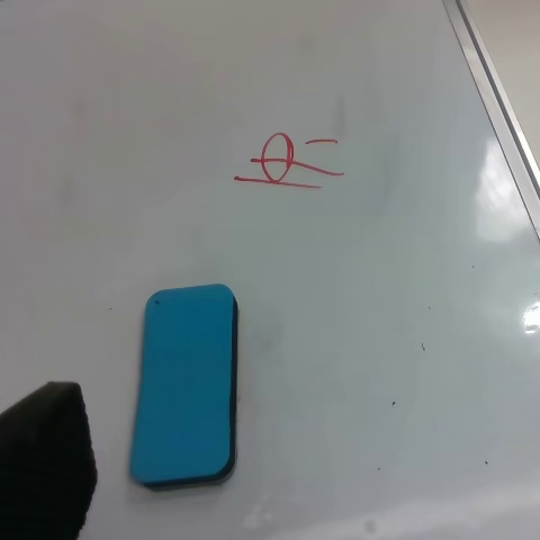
A gripper sweeps horizontally across the image from the right edge to the left edge. Which does it pass first, the notes at 287,161 or the eraser at 186,384?
the notes

Looking through the wrist camera, on which side of the gripper would you not find the eraser at 186,384: left or right?
right

After a quarter turn clockwise of the image, which of the notes at 287,161 or the eraser at 186,384 lies closer to the left edge?
the eraser

If the image is read out row by row starting from the top, is the eraser at 186,384 reached before the notes at 287,161?
no

